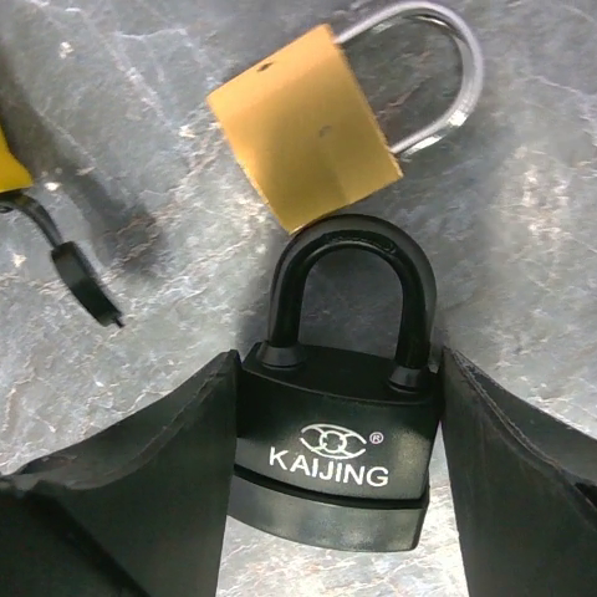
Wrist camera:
Q1. Is the black padlock located at (338,407) too wide to fit between gripper fingers that open to 9.1 cm?
A1. no

Q2. Direction in the image for moving the yellow padlock located at (316,156) to the black padlock located at (338,407)? Answer up or down.
A2. down

